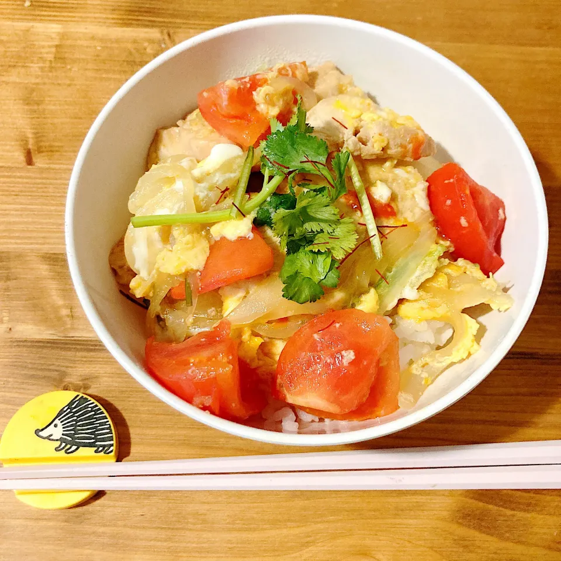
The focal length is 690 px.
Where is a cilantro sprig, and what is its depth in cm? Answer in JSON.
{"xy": [306, 209], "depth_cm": 23.1}
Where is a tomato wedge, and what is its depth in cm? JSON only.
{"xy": [341, 366], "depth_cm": 22.5}
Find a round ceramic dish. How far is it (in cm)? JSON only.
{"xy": [380, 78], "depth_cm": 26.7}
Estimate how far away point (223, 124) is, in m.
0.25
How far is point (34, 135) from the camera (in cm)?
29.8
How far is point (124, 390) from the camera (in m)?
0.28
